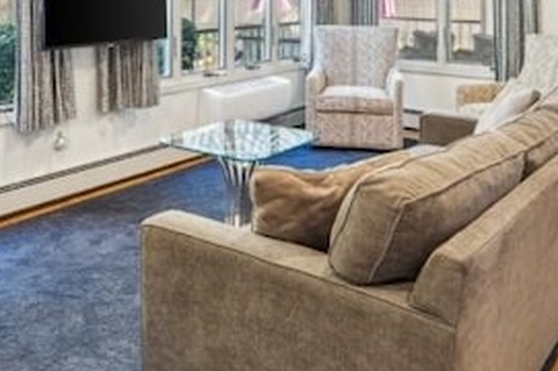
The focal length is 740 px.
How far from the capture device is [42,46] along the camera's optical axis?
4.24 m

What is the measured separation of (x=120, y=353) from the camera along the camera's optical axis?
2.75 m

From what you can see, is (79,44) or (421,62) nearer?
(79,44)

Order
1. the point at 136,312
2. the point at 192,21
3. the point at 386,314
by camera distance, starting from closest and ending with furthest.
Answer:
1. the point at 386,314
2. the point at 136,312
3. the point at 192,21

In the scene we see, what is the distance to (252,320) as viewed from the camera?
193cm

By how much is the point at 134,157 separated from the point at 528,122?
3.23 m

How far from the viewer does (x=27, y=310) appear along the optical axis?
10.2ft

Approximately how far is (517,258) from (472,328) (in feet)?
1.06

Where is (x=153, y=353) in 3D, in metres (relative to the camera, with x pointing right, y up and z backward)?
(-0.37, -0.48, -2.21)

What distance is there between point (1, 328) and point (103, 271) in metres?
0.65

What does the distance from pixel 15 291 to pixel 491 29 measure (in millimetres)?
4742

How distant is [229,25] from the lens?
6.03m

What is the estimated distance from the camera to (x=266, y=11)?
6.50 metres

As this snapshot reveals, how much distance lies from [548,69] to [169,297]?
4183 mm

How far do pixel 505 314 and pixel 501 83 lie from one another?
14.0 ft

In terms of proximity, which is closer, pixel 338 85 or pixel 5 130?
pixel 5 130

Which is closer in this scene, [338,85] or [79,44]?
[79,44]

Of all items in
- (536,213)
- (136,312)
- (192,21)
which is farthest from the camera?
(192,21)

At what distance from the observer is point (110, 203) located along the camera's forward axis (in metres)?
4.60

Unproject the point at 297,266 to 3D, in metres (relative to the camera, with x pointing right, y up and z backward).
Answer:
(0.04, -0.19, -1.86)

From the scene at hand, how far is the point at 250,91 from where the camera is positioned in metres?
6.03

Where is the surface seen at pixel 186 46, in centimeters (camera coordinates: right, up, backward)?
(-72, 108, -565)

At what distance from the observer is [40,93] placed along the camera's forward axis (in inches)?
170
